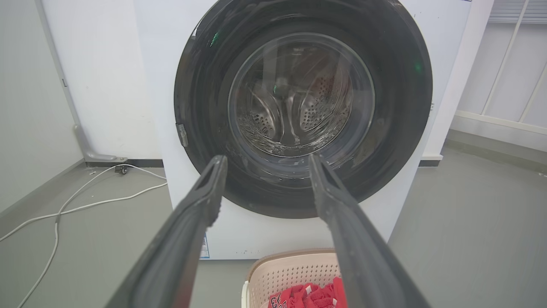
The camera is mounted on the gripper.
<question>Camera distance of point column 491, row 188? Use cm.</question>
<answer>Its depth is about 103.3 centimeters.</answer>
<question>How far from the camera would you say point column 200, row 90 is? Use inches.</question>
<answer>Around 15.3 inches.</answer>
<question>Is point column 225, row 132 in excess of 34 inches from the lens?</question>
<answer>no</answer>
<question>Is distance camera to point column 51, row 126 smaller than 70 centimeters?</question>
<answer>no</answer>
